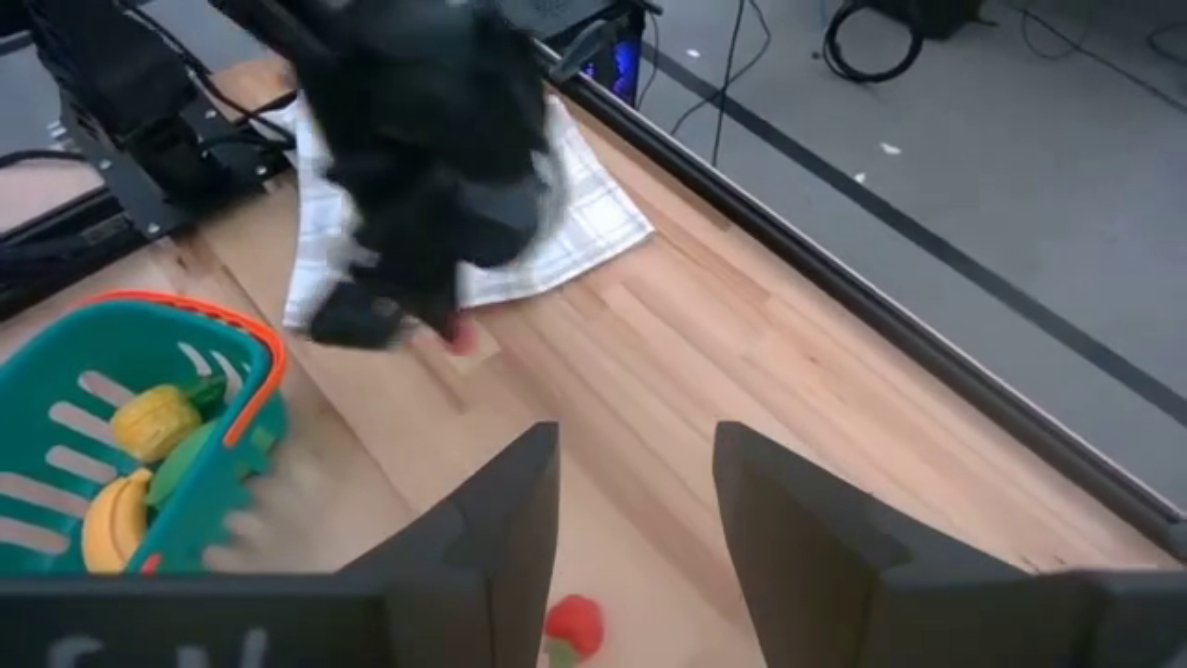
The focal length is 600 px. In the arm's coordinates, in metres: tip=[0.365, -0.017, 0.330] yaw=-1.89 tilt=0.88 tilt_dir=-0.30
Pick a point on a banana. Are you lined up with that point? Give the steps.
Banana: pixel (117, 516)
Going straight down, the gripper lands at: (613, 619)
Error right in the image ~ -0.333 m
Error up in the image ~ 0.056 m
Image right, in the arm's axes = (cos(yaw), sin(yaw)) = (cos(-1.89), sin(-1.89)) = (-0.314, -0.949)
Image up, in the arm's axes = (-sin(yaw), cos(yaw)) = (0.949, -0.314)
Move = error right * image right + error up * image up = -0.333 * (-0.314, -0.949) + 0.056 * (0.949, -0.314) = (0.158, 0.298) m
New position = tip + move = (0.365, -0.017) + (0.158, 0.298) = (0.523, 0.281) m
Distance to move = sqrt(0.158**2 + 0.298**2) = 0.337 m
Lined up (within 0.02 m)? 0.337 >= 0.02, so no
